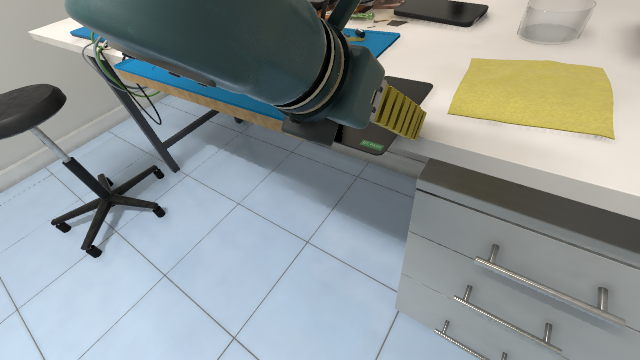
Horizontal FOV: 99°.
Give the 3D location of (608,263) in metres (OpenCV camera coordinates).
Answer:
(0.355, 0.103, 0.339)

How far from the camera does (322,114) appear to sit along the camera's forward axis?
0.634 ft

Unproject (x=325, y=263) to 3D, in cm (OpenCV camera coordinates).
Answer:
(2.0, 30.9, 102.2)

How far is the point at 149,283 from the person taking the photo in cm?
106.1

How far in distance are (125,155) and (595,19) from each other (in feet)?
6.685

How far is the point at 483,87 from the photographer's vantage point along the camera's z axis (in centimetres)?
34.6

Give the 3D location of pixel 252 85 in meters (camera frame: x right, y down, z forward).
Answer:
(-0.034, -0.047, 0.138)

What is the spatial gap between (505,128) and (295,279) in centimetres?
86.4

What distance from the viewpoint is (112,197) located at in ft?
4.188

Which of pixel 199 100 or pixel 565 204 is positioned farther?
pixel 199 100

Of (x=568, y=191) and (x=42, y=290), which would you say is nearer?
(x=568, y=191)

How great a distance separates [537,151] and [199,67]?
299 millimetres

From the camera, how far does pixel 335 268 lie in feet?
3.291

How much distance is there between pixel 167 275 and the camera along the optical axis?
42.26 inches

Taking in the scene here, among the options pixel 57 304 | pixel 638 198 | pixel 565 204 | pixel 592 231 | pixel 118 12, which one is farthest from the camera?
pixel 57 304

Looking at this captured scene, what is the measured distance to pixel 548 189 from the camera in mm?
256

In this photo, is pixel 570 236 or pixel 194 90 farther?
pixel 194 90

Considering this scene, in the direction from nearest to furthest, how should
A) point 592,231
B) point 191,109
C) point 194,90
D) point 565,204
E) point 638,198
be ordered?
point 638,198, point 592,231, point 565,204, point 194,90, point 191,109

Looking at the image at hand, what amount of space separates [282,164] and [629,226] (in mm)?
1242

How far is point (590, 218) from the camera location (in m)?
0.347

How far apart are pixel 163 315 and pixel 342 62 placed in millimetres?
1115

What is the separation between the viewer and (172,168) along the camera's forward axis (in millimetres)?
1470

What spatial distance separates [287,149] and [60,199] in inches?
48.72
